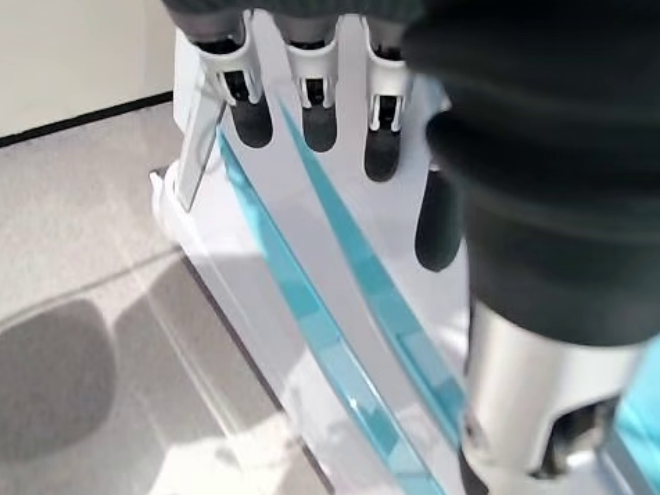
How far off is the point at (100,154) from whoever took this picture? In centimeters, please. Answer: 64.4 cm
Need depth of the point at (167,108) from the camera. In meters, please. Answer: 0.696 m
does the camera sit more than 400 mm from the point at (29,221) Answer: yes
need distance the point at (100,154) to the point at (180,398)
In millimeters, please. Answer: 375 mm
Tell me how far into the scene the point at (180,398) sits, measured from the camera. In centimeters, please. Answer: 60.1 cm
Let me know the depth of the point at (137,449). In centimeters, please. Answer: 56.7 cm
